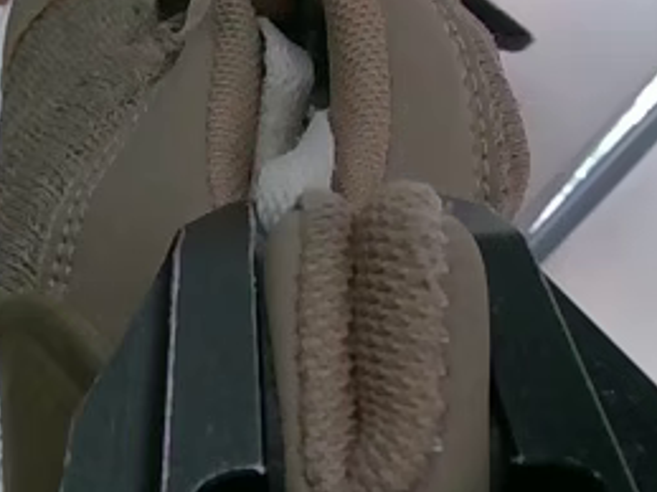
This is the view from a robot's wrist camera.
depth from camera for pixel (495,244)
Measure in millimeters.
80 millimeters
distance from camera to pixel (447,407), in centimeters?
6.5 centimeters
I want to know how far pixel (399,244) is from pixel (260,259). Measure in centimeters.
1.4 centimeters
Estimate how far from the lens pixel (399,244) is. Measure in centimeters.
7.1 centimeters
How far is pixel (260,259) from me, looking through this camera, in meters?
0.080 meters
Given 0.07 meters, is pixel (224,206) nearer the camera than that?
No
